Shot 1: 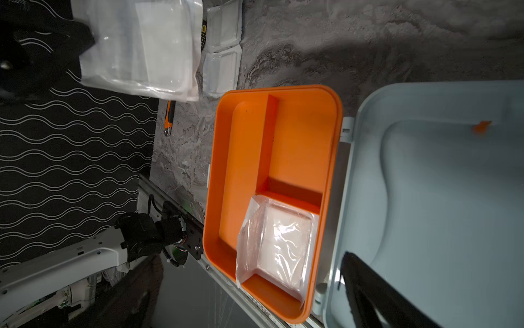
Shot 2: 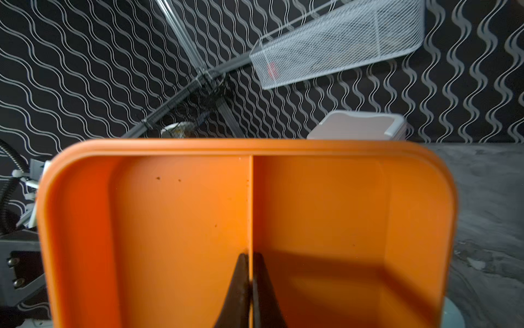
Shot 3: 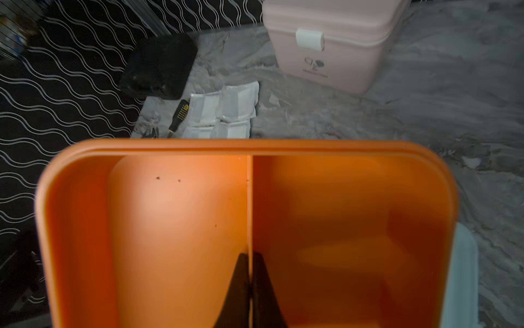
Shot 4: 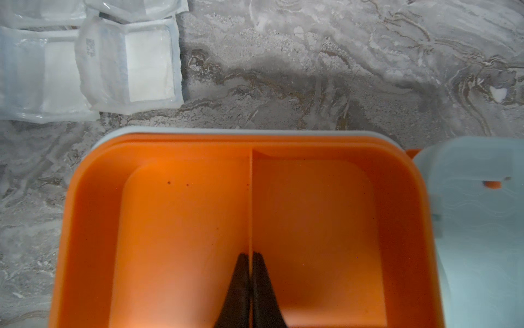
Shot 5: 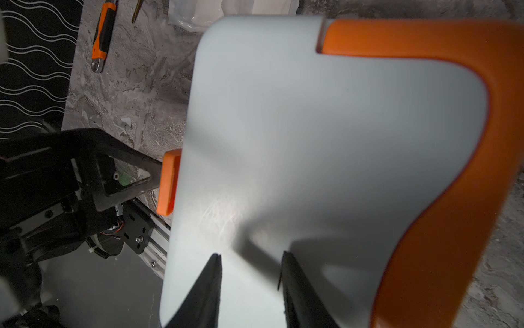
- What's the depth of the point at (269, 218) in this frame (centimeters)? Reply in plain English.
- About 9.6 cm.
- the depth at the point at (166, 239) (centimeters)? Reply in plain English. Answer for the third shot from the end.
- Around 10.9 cm.
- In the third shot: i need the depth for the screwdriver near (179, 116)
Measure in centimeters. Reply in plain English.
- 52.6 cm, roughly.
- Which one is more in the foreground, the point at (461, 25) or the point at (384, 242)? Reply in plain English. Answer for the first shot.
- The point at (384, 242), I think.
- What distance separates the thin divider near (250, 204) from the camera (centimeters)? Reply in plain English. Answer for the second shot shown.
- 9.5 cm, roughly.
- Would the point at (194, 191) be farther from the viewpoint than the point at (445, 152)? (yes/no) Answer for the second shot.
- No.
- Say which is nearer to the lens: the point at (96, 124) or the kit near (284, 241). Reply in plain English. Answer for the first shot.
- The kit near (284, 241) is the nearer one.
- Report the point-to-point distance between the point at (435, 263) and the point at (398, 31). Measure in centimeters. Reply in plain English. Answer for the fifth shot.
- That's roughly 8.8 cm.
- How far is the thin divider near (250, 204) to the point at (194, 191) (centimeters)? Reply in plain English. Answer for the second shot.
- Around 3.3 cm, point to point.
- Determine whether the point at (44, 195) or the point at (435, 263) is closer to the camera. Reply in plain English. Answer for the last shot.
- The point at (435, 263) is nearer the lens.
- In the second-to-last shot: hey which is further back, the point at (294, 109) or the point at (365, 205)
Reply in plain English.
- The point at (294, 109) is farther.
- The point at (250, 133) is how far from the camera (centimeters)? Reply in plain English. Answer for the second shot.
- Around 102.1 cm.
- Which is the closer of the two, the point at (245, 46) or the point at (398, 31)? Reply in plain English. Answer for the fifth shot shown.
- It's the point at (398, 31).
